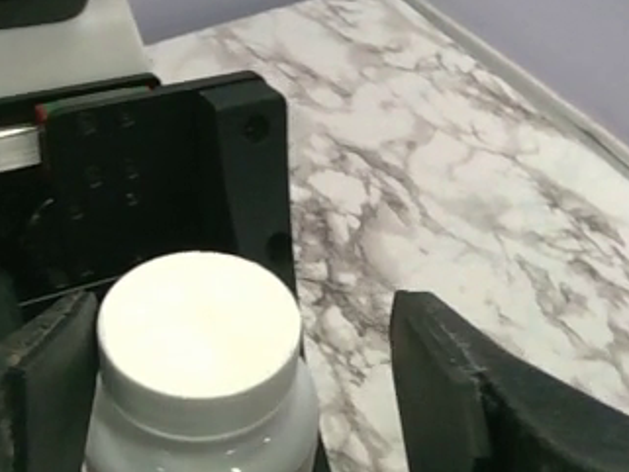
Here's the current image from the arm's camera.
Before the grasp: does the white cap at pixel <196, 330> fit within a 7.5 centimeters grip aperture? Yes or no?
Yes
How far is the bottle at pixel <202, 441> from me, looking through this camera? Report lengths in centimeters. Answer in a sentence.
From the lens, the bottle at pixel <202, 441> is about 13.9 centimeters away.
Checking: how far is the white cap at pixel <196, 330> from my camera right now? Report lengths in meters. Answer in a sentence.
From the lens, the white cap at pixel <196, 330> is about 0.145 meters away.
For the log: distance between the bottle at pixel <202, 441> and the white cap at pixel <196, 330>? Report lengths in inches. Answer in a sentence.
The actual distance between the bottle at pixel <202, 441> and the white cap at pixel <196, 330> is close to 0.8 inches.
